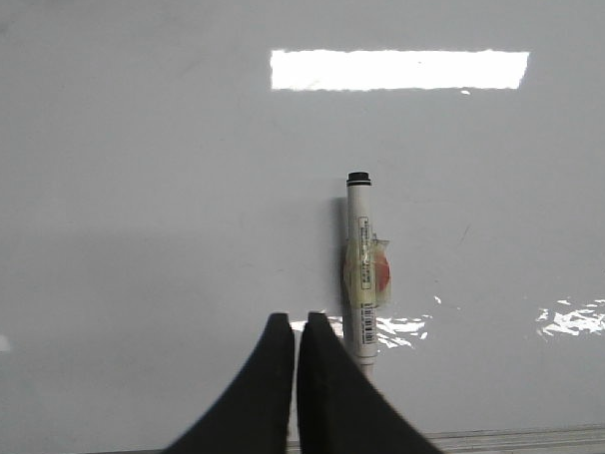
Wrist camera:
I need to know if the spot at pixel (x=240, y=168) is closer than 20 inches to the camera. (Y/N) Y
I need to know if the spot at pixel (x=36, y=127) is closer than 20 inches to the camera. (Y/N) Y
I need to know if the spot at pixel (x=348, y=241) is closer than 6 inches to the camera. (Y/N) N
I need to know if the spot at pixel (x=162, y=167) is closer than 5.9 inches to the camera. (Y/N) N
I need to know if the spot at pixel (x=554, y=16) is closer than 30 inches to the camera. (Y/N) Y
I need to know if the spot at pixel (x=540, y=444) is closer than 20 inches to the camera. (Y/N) Y
